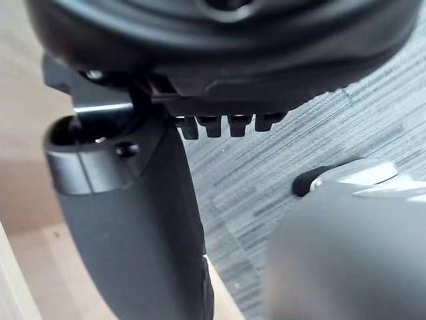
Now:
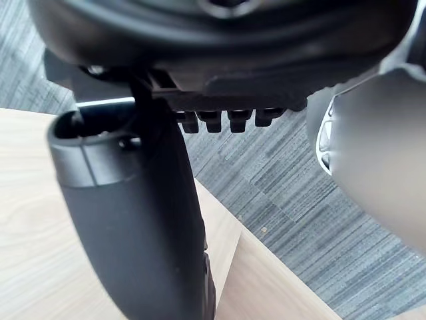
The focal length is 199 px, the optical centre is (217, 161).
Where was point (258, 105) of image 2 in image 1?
on the gripper
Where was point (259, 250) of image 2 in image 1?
[225, 306]
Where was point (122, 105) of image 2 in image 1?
moved
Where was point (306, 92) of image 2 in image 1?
on the gripper
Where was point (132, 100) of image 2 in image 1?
moved
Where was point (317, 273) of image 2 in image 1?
out of view
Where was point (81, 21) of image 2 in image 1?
on the gripper
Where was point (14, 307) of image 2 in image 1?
out of view
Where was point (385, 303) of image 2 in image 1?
out of view
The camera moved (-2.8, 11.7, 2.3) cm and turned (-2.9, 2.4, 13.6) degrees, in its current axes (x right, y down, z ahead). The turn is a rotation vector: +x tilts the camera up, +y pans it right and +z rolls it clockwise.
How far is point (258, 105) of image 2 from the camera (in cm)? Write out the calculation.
Match in image 1: it moves with the camera, so can't triangulate
Depth ≈ 8.1 cm
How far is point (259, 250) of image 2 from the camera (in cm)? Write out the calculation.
Match in image 1: (225, 306)
Lens distortion: small
Corrected for the turn = (225, 306) rotated by (2.9, -2.4, -13.6) degrees = (248, 286)
Disparity in y = 286 - 250 = 36 px
Pixels from centre = 286 - 161 = 125 px
Depth = (focal length * move down - pixels from centre * move ahead) / disparity = (199 * 11.7 - 125 * 2.3) / 36 = (2328.3 - 287.5) / 36 = 2040.8 / 36 = 56.7 cm
